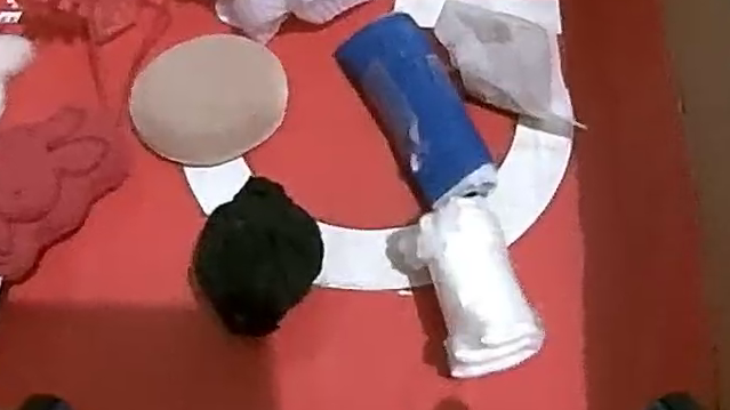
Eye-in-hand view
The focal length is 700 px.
From the camera's view, compared with the tan disc, is the blue roll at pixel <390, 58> right or left?
right

With respect to the black pom-pom at pixel <256, 259>, what is the relative position of the tan disc at pixel <206, 99> along the camera's left/right, up/down and forward/back axes? Report lengths in cm. Use signs: + is right and down and forward.
[-2.5, -5.0, 5.0]

At a 6 cm opening, is the black pom-pom too wide for the gripper fingers?
no

Does the tan disc measure wider than 10 cm?
no

In the image, going from the black pom-pom to the blue roll, is the direction up or down?
up

